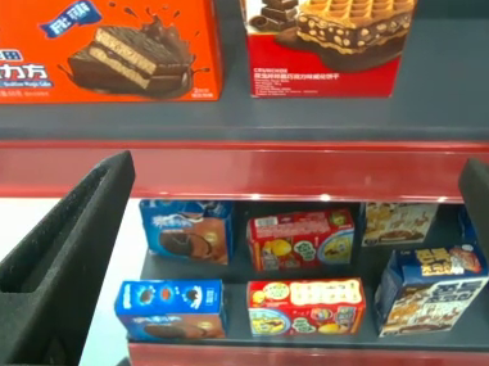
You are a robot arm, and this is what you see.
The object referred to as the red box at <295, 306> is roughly 14.0 centimetres long.
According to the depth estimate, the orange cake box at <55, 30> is 24.9 centimetres from the camera.
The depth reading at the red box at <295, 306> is 52.3 centimetres.
